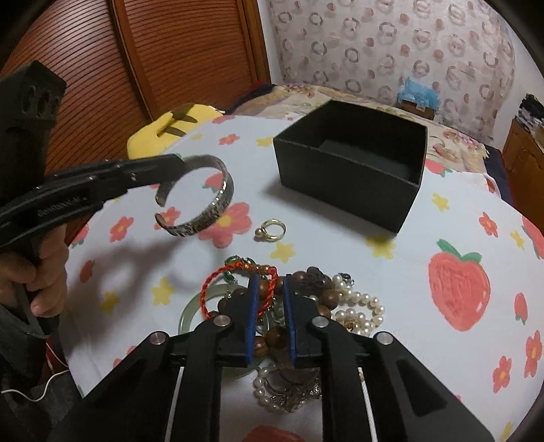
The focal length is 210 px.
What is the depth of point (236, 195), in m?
0.22
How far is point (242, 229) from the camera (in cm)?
19.0
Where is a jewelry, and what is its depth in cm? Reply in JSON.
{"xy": [261, 234], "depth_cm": 18.0}
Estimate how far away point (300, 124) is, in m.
0.20
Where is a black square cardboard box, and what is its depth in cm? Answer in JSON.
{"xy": [369, 145], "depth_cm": 23.1}
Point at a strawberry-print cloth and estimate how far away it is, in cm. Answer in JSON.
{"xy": [116, 300], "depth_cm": 16.1}
